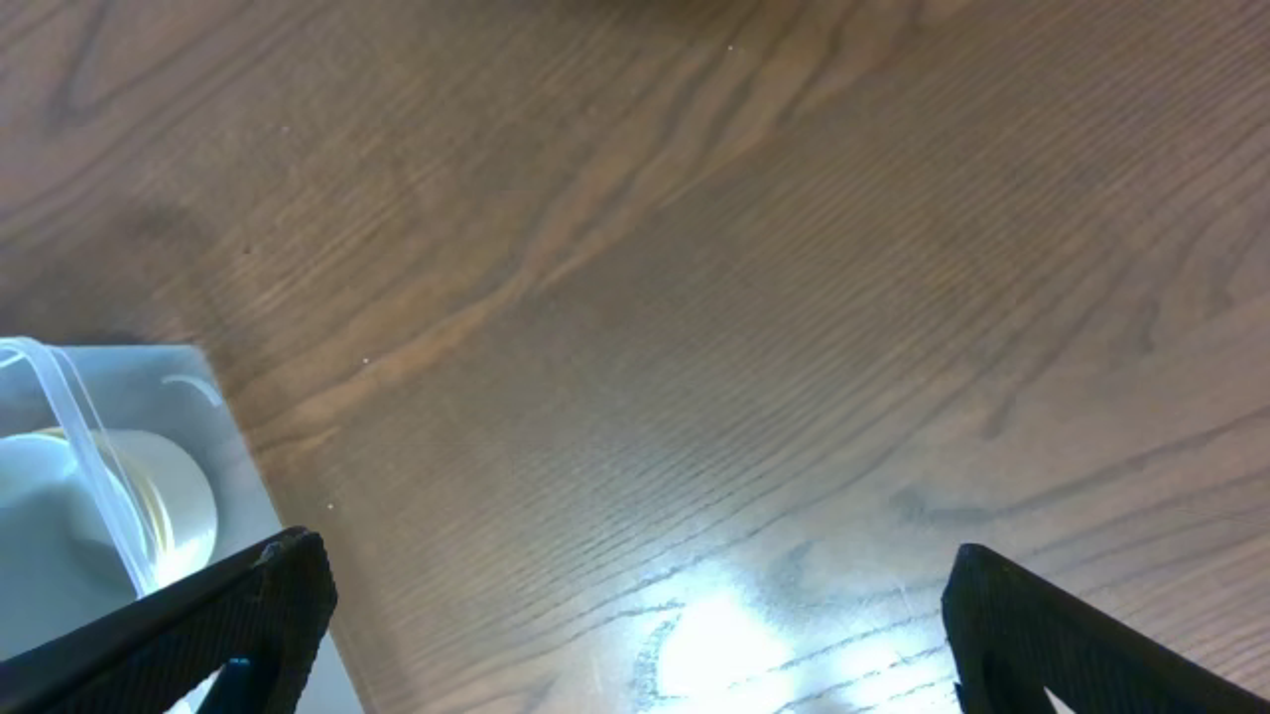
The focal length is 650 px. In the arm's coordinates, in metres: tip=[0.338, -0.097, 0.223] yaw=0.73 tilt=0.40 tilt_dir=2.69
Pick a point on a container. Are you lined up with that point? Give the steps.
Container: at (169, 437)
Where the gripper would land: (704, 395)
Error right in the picture ≈ -0.285 m
Error up in the picture ≈ -0.029 m
Picture right, in the arm's axes = (cos(yaw), sin(yaw)) = (cos(0.73), sin(0.73)) = (0.745, 0.667)
Picture up, in the arm's axes = (-sin(yaw), cos(yaw)) = (-0.667, 0.745)
Move = error right × picture right + error up × picture up = -0.285 × (0.745, 0.667) + (-0.029) × (-0.667, 0.745) = (-0.193, -0.212) m
New position = tip + move = (0.338, -0.097) + (-0.193, -0.212) = (0.145, -0.309) m
Distance to move = √((-0.193)² + (-0.212)²) = 0.287 m
Lined up (within 0.02 m)? 0.287 ≥ 0.02, so no
